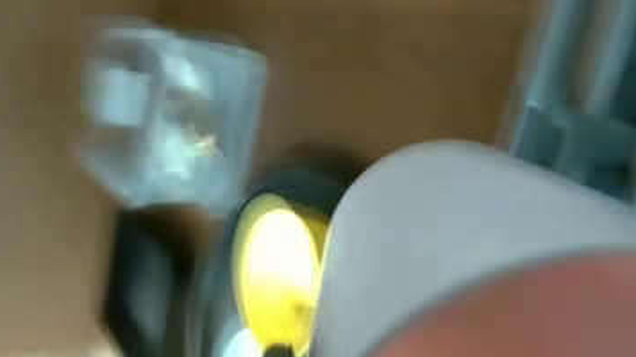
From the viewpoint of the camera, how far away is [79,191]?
93.5 centimetres

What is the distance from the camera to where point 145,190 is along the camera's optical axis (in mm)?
635

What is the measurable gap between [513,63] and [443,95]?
57mm

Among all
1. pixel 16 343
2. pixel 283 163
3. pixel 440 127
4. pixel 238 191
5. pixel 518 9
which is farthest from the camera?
pixel 16 343

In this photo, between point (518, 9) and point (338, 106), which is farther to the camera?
point (338, 106)

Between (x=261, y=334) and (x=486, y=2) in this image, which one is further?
(x=261, y=334)

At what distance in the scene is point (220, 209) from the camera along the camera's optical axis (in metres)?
0.67

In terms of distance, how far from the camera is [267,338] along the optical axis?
476 mm

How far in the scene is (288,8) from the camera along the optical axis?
0.57 metres

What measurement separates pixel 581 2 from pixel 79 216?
0.89m

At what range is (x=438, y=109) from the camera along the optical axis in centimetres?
39.8

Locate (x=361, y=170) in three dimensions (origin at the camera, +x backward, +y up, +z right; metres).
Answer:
(-0.463, 0.007, 0.035)

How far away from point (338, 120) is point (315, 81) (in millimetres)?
55

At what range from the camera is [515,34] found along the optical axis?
34.9cm

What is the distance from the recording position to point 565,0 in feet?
0.69

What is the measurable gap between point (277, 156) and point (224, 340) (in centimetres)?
21.1

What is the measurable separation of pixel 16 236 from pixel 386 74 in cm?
71.7

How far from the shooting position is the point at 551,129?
225 millimetres

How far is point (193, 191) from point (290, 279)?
0.811 feet

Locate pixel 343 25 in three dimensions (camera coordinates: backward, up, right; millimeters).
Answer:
(-495, 131, 22)

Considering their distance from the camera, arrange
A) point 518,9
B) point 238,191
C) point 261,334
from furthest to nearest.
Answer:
1. point 238,191
2. point 261,334
3. point 518,9

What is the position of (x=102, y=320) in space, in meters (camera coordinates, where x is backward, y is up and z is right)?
(-0.938, -0.230, -0.349)

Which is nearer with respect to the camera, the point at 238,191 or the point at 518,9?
the point at 518,9
